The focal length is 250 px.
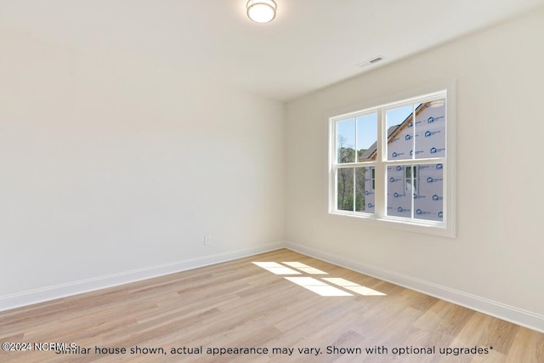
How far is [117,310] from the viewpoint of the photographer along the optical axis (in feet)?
7.64

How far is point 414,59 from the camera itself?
2.75m

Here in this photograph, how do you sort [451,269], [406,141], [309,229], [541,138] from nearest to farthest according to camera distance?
[541,138] → [451,269] → [406,141] → [309,229]

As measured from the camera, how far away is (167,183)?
3.23m

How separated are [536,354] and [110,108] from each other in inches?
171

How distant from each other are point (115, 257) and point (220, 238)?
133cm

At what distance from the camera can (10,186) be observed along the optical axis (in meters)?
2.36

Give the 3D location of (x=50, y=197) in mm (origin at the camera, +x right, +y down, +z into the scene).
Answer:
(-2250, 164, 2533)

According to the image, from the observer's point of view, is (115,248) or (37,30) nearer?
(37,30)

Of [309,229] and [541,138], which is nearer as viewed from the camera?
[541,138]

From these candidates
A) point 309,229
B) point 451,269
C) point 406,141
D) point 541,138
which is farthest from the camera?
point 309,229

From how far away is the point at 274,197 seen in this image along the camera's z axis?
438 cm

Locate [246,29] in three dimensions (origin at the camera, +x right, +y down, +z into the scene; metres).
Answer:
(-0.24, -1.40, 2.29)

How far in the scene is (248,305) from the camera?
7.98 ft

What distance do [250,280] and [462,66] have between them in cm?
320

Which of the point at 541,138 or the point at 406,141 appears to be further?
the point at 406,141

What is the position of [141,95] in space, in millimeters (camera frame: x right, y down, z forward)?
(-1587, -1044, 3031)

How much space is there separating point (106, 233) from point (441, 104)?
13.0 ft

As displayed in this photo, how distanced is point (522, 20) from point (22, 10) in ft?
13.7

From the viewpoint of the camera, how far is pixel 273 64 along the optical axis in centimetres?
297

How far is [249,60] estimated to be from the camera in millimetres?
2900

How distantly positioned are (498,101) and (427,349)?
7.10ft

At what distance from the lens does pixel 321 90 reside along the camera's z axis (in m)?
3.82
